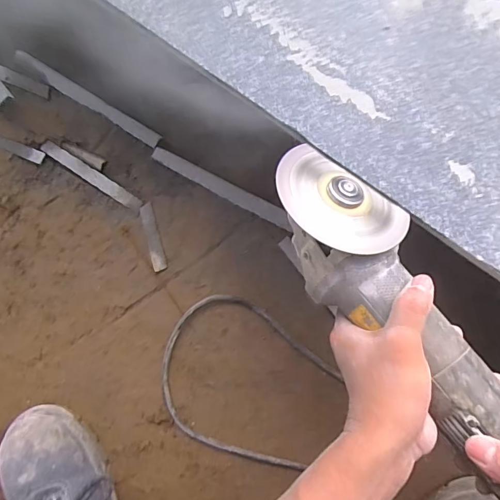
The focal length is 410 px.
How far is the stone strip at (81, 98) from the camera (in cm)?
57.1
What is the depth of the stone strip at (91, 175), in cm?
57.5
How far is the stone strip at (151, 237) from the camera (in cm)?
54.6
